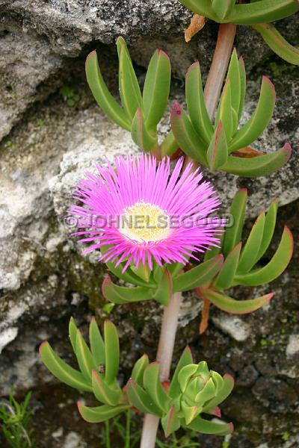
the rosette of leaves @ (141, 384) estimated length = 5 in
gripper opening for the ice plant flower @ (146, 210) = 3 in
required jaw opening for the yellow flower center = 1 in
